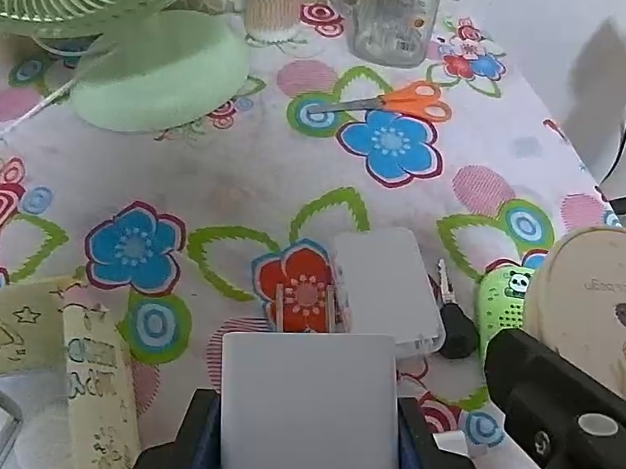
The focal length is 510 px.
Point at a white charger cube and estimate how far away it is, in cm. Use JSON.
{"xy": [307, 430], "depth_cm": 10.2}
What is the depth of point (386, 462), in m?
0.100
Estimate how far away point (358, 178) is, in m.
0.385
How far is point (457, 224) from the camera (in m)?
0.367
